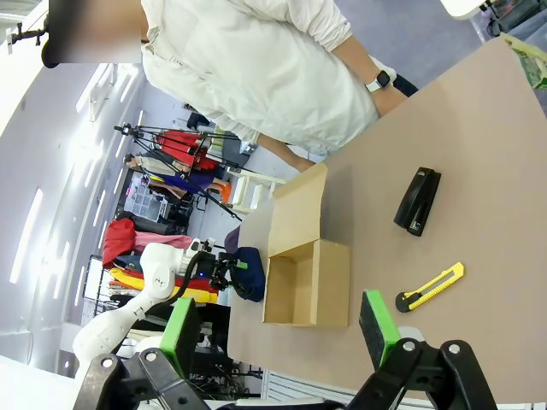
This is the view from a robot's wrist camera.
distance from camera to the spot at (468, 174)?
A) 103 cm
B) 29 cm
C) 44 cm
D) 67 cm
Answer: C
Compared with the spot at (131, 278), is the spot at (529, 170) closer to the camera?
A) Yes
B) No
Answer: A
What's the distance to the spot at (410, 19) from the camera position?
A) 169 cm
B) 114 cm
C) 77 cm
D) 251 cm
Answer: A
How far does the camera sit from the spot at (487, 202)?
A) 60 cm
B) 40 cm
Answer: B
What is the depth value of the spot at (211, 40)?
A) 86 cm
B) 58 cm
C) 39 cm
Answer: B
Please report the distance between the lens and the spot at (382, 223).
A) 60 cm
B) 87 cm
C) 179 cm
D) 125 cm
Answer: A
